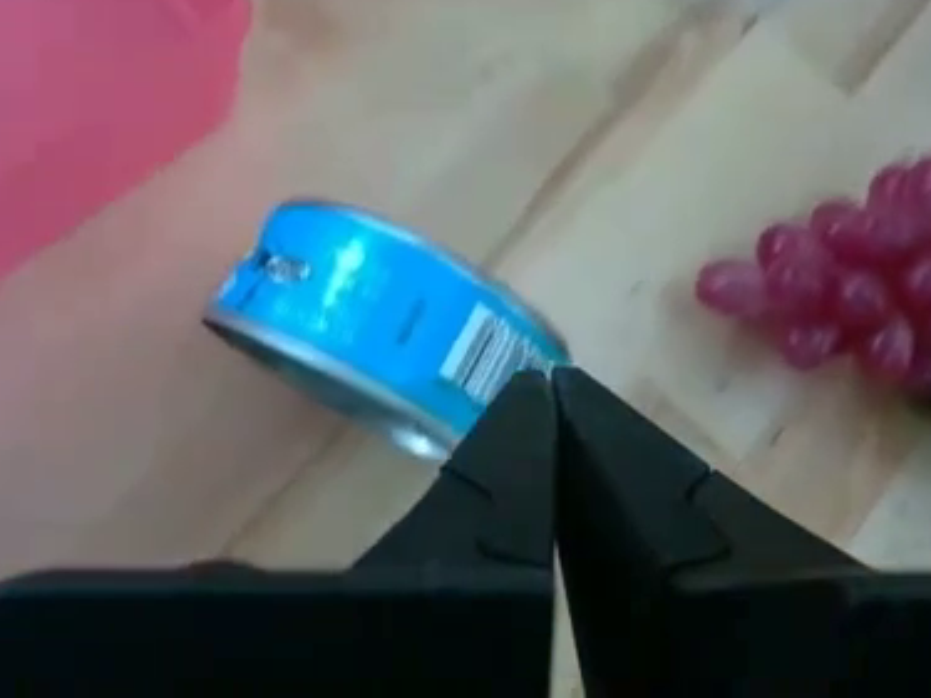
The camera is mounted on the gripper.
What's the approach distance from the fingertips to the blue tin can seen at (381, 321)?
Still 46 millimeters.
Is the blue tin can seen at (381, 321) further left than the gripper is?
yes
